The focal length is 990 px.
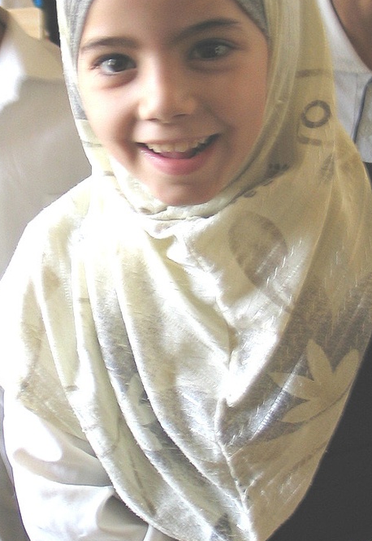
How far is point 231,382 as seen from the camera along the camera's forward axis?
0.83 metres

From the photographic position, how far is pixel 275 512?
2.88ft

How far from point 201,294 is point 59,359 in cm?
15

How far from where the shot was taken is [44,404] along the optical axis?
35.4 inches

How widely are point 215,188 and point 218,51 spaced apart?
11cm

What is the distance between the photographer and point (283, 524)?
92 centimetres

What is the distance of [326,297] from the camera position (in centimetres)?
81

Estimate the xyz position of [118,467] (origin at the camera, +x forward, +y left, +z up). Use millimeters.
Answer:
(888, 60, -174)

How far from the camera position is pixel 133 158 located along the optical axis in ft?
2.56

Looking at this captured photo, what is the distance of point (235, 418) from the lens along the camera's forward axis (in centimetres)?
84

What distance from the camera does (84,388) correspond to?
0.87 meters

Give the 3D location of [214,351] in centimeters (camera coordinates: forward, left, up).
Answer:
(84, -2, -7)

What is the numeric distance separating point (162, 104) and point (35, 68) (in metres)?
0.47

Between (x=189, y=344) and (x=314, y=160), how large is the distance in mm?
189

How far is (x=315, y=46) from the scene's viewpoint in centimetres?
82

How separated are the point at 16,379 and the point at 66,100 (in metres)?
0.43

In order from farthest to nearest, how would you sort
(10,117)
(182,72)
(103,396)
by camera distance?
(10,117)
(103,396)
(182,72)

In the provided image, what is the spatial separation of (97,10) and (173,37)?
6 cm

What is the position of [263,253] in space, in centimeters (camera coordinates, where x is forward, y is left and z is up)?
(80, -6, 1)

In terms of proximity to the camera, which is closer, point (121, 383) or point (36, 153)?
point (121, 383)

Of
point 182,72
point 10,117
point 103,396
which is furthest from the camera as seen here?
point 10,117

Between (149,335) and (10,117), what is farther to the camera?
(10,117)

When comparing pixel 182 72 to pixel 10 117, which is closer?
pixel 182 72
